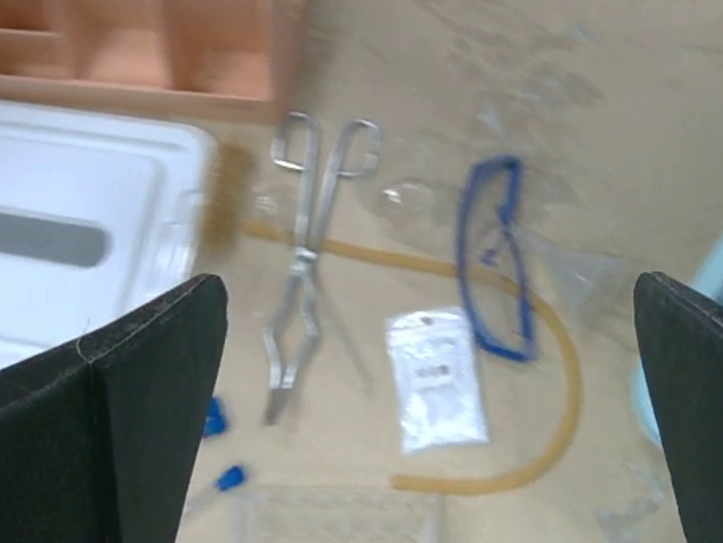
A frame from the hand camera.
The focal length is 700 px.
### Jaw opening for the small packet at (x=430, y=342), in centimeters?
5.7

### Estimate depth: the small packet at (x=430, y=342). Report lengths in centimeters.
49.1

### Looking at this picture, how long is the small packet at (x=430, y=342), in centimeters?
9.3

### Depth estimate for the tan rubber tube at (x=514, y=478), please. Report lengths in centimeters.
46.5

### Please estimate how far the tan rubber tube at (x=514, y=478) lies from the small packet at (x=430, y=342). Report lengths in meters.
0.107

